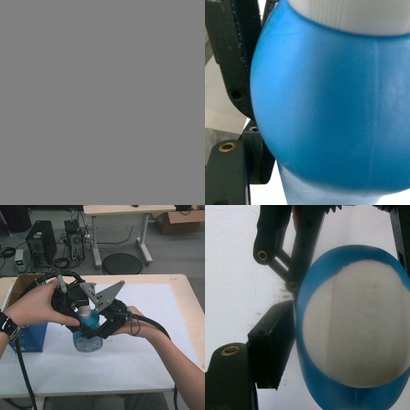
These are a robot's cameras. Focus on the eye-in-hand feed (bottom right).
In this photo, of point (x=300, y=232) and the cap @ (x=361, y=329), the one closer to the camera is the cap @ (x=361, y=329).
In camera coordinates, point (x=240, y=277) has a depth of 37.3 centimeters.
The distance from the camera to point (x=391, y=340) is 4.6 centimeters.
The camera depth at point (x=310, y=256) is 8.2 centimeters.
